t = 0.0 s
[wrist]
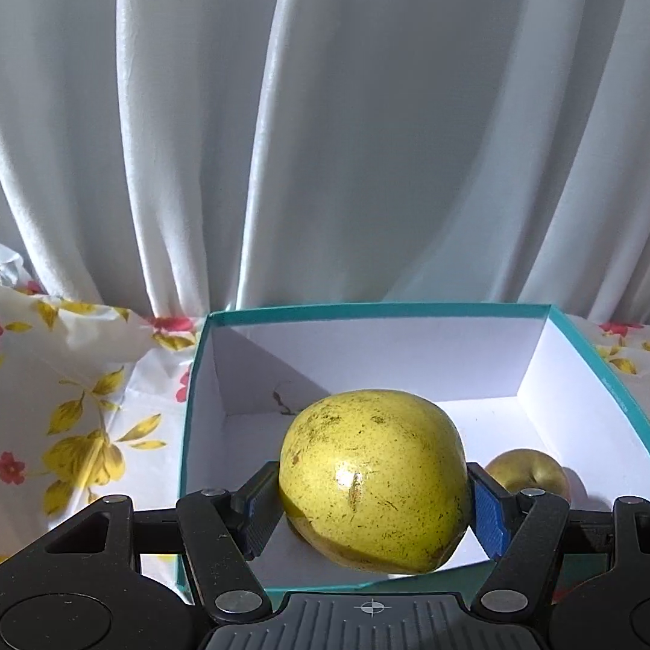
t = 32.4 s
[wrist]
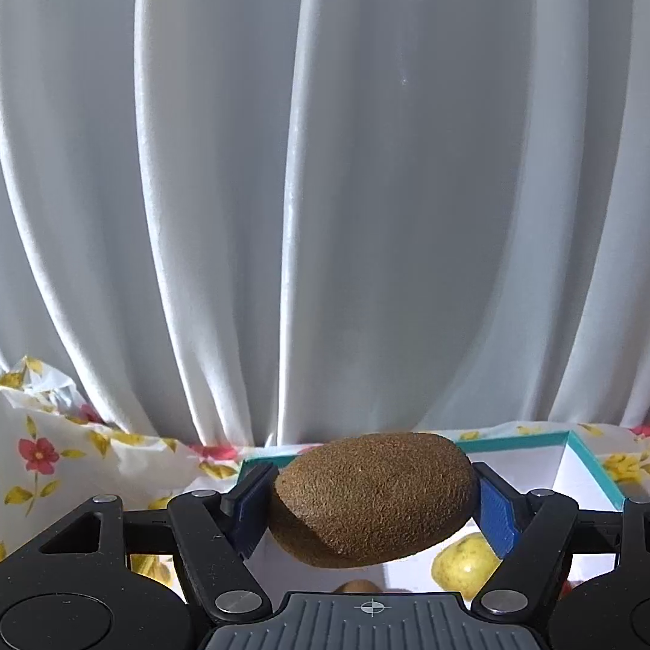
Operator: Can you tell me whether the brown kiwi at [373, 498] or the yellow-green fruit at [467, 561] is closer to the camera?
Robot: the brown kiwi
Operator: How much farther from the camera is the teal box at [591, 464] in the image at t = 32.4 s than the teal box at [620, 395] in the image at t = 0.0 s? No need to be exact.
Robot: 46 mm
